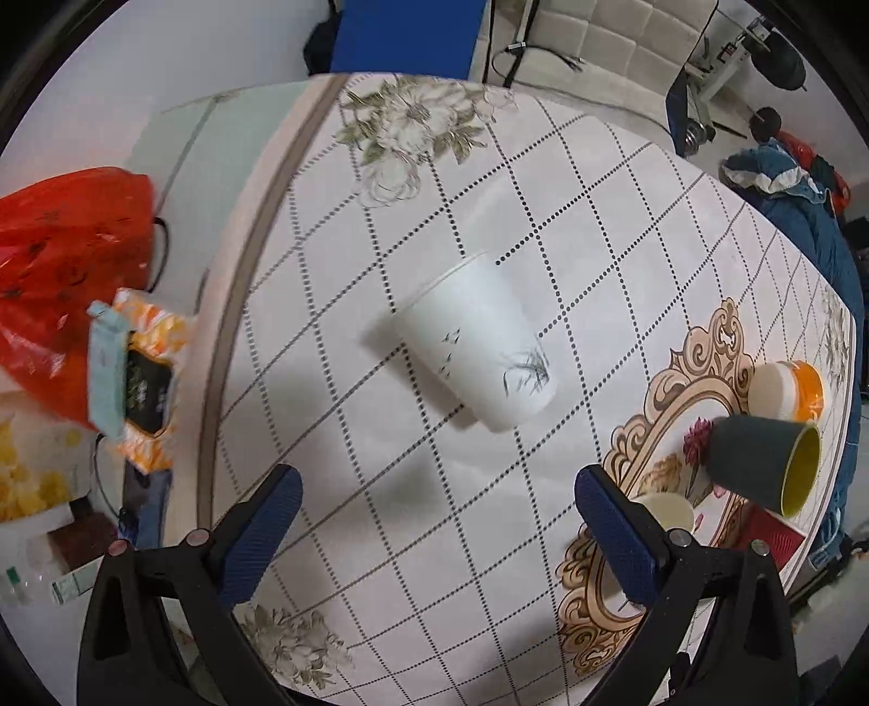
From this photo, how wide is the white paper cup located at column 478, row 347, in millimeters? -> Around 55 millimeters, I'd say.
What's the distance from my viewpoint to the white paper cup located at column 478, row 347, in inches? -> I'd say 6.2 inches.
